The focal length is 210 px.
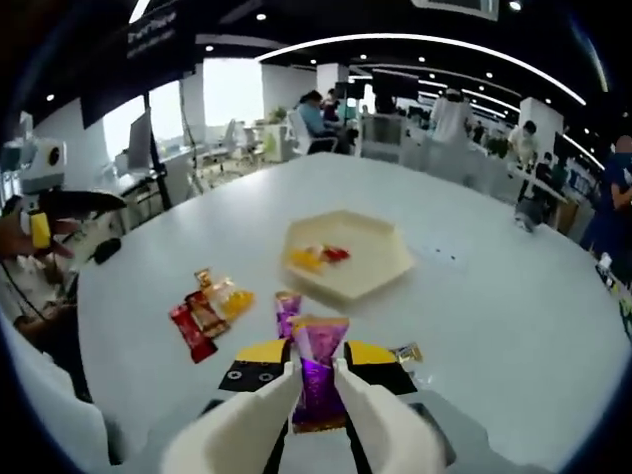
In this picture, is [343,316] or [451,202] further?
[451,202]

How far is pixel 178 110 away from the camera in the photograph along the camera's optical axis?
10.303 feet

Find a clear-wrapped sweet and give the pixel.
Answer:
[405, 353]

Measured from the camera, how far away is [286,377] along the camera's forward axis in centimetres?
7.3

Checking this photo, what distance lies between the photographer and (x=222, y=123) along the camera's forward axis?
4.137 m

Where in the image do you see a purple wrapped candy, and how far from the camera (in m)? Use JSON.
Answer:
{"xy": [320, 346], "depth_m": 0.109}

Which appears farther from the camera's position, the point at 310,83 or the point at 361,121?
the point at 310,83

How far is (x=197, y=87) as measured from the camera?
3237 millimetres

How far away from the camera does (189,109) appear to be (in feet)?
11.019

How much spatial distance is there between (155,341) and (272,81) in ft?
20.691

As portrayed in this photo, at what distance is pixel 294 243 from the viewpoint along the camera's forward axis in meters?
0.357

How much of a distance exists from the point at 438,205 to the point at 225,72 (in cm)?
545.8

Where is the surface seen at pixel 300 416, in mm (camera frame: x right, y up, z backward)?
(-9, -99, -86)

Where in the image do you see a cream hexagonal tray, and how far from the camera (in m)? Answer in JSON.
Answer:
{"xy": [380, 266], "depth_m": 0.323}

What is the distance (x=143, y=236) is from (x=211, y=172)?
3.706 m

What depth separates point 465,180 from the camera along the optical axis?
79.4 centimetres

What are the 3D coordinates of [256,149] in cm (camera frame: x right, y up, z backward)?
(-128.0, 189.0, -417.3)

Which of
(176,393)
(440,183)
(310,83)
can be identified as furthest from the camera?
(310,83)

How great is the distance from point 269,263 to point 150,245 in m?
0.318

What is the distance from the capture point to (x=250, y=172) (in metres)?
3.405
